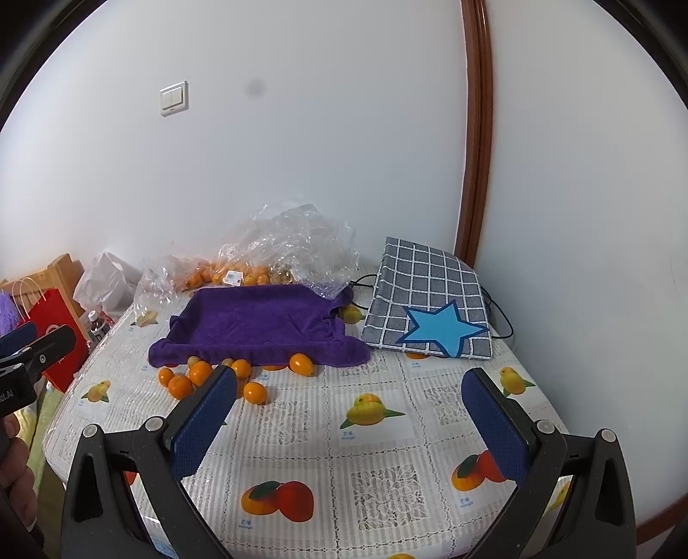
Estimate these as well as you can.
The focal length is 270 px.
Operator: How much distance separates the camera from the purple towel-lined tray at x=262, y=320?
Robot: 517 mm.
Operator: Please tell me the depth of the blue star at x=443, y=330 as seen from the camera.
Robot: 463 mm.
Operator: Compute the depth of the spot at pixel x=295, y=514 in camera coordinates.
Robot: 212 mm.
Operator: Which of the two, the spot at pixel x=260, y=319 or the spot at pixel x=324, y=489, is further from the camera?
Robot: The spot at pixel x=260, y=319.
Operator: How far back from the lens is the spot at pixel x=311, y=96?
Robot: 515 mm.
